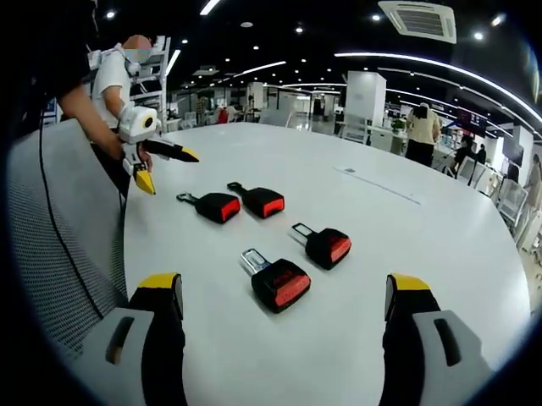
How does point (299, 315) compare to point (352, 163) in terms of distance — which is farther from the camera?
point (352, 163)

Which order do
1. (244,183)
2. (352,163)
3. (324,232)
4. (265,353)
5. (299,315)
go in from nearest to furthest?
1. (265,353)
2. (299,315)
3. (324,232)
4. (244,183)
5. (352,163)

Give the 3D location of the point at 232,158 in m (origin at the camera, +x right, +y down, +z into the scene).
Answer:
(-0.169, -0.164, 0.660)

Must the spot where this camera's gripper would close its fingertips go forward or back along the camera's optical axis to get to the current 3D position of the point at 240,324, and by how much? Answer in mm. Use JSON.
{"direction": "forward", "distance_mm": 26}

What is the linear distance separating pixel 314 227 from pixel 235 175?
0.298 metres

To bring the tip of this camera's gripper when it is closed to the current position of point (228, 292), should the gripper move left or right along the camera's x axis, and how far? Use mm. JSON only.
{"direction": "left", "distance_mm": 61}

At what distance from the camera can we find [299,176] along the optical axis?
53.5cm

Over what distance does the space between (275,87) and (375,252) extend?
7441mm

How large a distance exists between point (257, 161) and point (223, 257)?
459mm

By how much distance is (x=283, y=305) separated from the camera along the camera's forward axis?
0.536ft

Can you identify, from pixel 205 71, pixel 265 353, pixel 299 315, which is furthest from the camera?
pixel 205 71

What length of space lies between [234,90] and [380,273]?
7.648 m

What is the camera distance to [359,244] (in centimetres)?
27.2

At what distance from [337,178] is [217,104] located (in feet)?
22.625

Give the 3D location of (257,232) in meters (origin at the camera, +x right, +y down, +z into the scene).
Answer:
(-0.031, 0.050, 0.292)

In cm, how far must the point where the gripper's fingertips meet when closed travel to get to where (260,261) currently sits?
11.3

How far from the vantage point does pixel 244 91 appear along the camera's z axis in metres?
6.277

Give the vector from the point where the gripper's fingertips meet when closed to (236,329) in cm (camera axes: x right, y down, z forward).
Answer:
(-4.5, 6.8, 2.0)

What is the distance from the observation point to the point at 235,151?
73.8 cm

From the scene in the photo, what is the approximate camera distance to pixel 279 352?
4.95 inches

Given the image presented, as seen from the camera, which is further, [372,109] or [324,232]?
[372,109]

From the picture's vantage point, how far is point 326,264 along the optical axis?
0.718ft

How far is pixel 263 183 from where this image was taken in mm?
466

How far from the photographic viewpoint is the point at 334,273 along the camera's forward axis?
22.0 centimetres

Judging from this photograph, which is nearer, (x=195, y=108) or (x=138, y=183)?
(x=138, y=183)

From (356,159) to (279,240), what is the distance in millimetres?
694

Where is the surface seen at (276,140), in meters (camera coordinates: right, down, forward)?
(-0.002, -0.335, 0.954)
